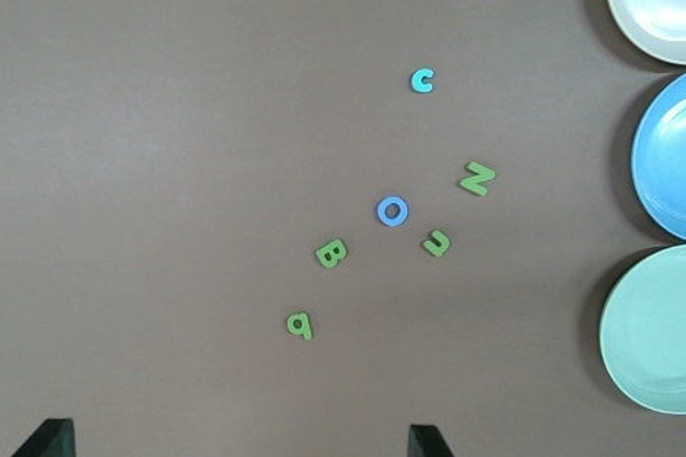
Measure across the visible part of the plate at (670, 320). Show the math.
True size: about 19.1 cm
Edges: (669, 248), (669, 412)
Size in the image = 412 - 248 = 164 px
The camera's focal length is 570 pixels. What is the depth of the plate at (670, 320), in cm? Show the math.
Distance from the camera = focal length * true size / size in the image = 570 * 19.1 / 164 = 66.4 cm
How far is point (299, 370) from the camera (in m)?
0.667
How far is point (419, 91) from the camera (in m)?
0.626
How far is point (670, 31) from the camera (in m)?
0.615
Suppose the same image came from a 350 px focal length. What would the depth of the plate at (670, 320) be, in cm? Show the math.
Distance from the camera = focal length * true size / size in the image = 350 * 19.1 / 164 = 40.8 cm
